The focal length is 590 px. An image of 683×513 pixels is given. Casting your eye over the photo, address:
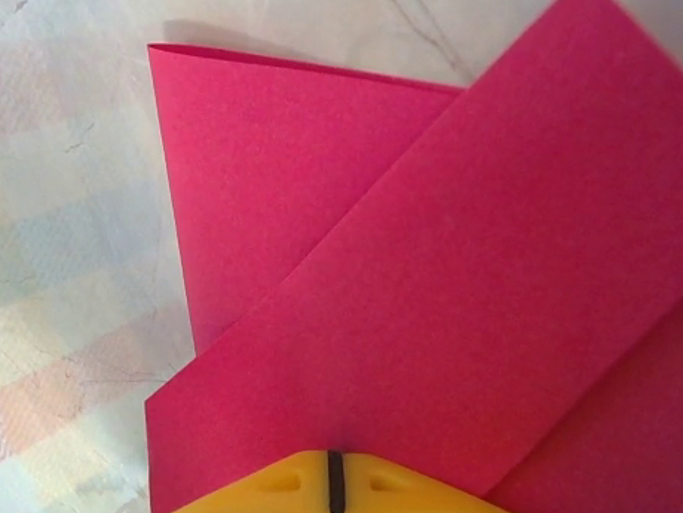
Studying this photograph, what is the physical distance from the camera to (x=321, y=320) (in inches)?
3.17

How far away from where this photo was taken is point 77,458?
0.668 feet

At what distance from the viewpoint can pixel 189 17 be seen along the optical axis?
3.07 inches

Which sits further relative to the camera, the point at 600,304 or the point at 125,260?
the point at 125,260

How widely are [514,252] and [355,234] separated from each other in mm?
20

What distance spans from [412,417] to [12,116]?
112 mm

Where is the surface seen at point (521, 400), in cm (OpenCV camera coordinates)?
(2.0, 1.6, 6.4)

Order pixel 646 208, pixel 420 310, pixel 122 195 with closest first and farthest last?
pixel 646 208 → pixel 420 310 → pixel 122 195

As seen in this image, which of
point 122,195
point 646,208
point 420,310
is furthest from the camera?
point 122,195

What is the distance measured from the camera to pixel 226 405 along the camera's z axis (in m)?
0.103

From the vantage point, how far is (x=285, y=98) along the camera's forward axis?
2.75 inches

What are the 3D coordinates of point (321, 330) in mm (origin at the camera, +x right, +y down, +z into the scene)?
(-3, 10, 81)

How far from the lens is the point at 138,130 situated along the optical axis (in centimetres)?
9.7

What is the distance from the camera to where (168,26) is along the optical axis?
8.2cm

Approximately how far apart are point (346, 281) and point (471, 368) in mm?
19

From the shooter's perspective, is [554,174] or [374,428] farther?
[374,428]

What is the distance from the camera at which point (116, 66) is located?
3.70 inches

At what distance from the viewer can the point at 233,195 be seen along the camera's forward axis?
0.083 m

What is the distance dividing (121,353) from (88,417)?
51mm

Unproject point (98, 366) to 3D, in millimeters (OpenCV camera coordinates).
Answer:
(-64, 29, 153)

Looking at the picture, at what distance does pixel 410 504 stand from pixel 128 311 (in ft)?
0.264

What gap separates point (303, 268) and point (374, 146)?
21 mm
